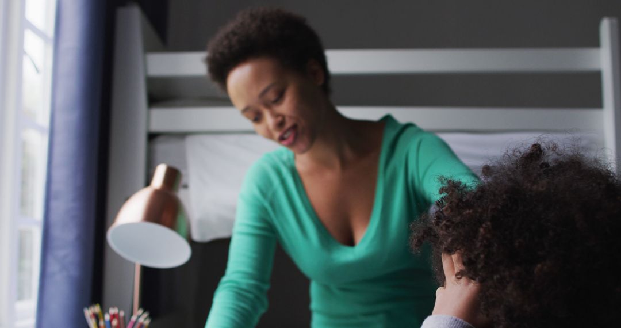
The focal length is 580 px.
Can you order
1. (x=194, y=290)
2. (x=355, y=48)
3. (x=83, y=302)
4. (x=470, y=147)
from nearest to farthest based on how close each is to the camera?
(x=83, y=302), (x=470, y=147), (x=194, y=290), (x=355, y=48)

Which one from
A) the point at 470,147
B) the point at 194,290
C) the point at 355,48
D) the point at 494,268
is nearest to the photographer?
the point at 494,268

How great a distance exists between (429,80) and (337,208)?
5.31 feet

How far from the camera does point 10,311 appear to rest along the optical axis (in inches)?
54.4

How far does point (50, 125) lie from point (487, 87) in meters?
1.95

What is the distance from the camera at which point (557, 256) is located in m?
0.52

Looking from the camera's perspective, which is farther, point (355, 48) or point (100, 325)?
point (355, 48)

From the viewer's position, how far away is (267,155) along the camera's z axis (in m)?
1.41

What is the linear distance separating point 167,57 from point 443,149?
3.94 ft

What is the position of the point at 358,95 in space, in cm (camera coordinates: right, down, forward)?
(23, -32, 275)

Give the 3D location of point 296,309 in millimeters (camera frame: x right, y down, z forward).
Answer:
(-57, 592, 2363)

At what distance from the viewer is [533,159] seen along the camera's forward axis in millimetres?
644

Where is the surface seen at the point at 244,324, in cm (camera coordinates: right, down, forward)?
(-13, 31, 111)

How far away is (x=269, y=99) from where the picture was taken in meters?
1.24

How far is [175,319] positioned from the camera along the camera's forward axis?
7.59ft

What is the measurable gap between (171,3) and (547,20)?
1.79 metres

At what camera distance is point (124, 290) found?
74.7 inches

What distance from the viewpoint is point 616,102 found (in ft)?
6.32

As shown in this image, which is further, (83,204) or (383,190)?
(83,204)

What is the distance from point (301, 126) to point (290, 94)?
0.24 feet

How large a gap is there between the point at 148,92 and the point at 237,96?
94 cm

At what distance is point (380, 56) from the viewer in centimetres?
199

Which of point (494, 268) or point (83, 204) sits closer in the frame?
point (494, 268)
